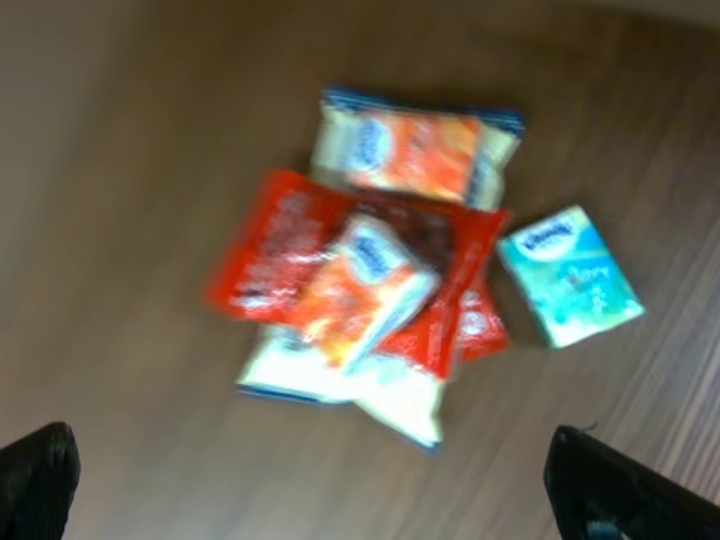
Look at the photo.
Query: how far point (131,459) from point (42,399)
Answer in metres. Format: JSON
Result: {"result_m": 0.100}
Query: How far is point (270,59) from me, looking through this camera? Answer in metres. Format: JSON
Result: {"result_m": 0.402}
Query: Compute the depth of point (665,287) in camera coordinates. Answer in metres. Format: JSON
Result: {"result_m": 0.321}
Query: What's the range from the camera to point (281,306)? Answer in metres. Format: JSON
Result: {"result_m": 0.287}
